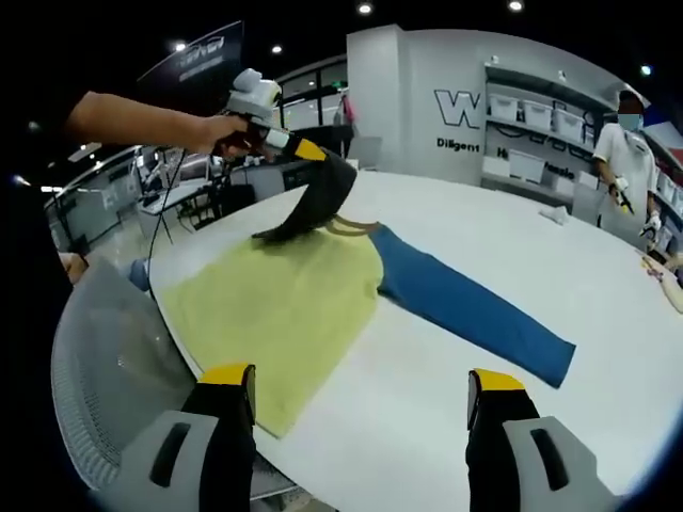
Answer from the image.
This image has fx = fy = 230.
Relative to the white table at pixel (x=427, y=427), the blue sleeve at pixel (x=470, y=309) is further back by 12.3 cm.
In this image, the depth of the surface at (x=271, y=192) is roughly 233.2 cm.
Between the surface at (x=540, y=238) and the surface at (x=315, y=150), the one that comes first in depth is the surface at (x=315, y=150).
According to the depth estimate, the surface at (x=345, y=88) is 286.0 cm from the camera.
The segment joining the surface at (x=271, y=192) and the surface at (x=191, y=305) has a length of 231.2 cm.
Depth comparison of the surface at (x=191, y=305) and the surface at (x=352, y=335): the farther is the surface at (x=191, y=305).
